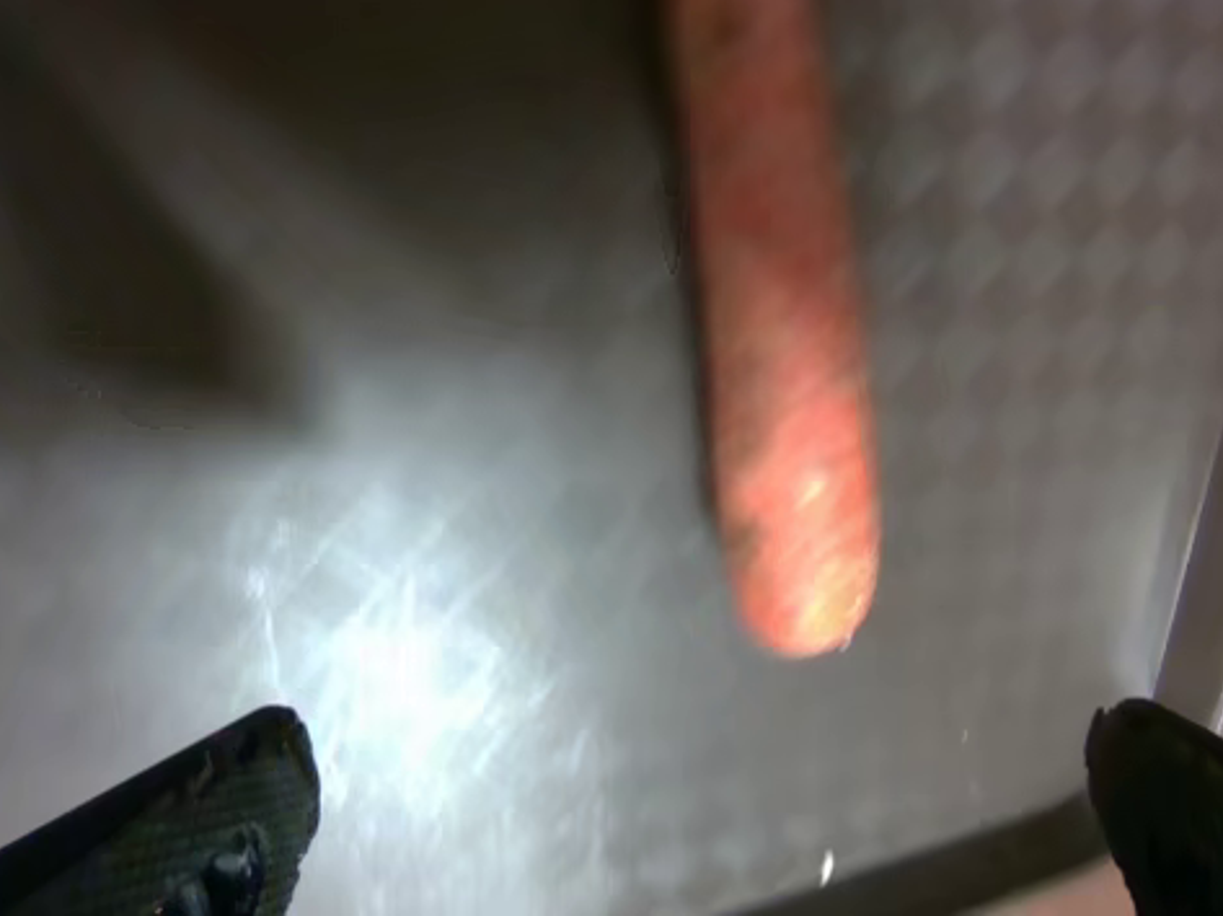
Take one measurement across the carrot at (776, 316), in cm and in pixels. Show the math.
Real size ≈ 2.5 cm
Edge pixels: (703, 324), (858, 308)
Apparent size = sqrt((858 - 703)^2 + (324 - 308)^2) = 156 px
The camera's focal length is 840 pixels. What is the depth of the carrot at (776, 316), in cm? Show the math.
Depth = focal length * real size / apparent size = 840 * 2.5 / 156 = 13.5 cm
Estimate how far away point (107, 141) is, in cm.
10.9
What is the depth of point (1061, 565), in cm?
20.9
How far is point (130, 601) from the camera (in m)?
0.13
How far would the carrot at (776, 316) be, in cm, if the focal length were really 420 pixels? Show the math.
Depth = focal length * real size / apparent size = 420 * 2.5 / 156 = 6.7 cm
